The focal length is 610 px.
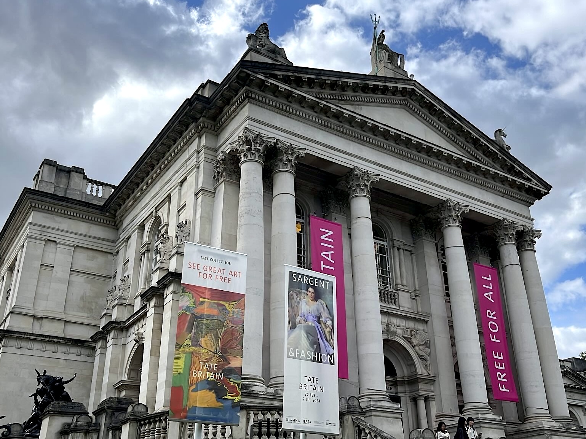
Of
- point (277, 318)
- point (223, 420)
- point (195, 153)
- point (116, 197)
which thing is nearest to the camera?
point (223, 420)

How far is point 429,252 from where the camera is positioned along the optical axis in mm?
24039

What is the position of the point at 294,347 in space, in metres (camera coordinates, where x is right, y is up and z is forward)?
(0.03, -2.23, 10.63)

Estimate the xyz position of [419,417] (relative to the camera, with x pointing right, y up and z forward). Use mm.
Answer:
(4354, -6808, 20907)

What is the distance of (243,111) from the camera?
19329 mm

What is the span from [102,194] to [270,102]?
42.6 feet

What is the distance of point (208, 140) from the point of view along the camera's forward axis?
68.2ft

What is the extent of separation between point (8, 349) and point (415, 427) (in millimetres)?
15429

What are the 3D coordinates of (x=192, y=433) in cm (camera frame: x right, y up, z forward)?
(-229, -488, 1392)

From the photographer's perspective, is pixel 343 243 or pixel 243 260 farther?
pixel 343 243

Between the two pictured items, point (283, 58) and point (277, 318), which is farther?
point (283, 58)

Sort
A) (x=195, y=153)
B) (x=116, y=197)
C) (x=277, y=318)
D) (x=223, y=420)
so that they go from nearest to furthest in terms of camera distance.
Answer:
(x=223, y=420), (x=277, y=318), (x=195, y=153), (x=116, y=197)

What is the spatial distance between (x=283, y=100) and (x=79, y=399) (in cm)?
1410

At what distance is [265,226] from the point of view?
20.1 m

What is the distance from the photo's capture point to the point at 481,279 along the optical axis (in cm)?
2231

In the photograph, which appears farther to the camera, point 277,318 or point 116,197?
point 116,197

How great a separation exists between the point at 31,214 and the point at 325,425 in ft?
67.5

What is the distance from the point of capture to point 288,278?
11192mm

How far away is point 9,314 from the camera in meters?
24.5

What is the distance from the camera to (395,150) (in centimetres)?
2243

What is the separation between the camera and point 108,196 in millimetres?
29650

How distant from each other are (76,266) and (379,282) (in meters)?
13.3

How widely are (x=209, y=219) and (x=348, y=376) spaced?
6563mm
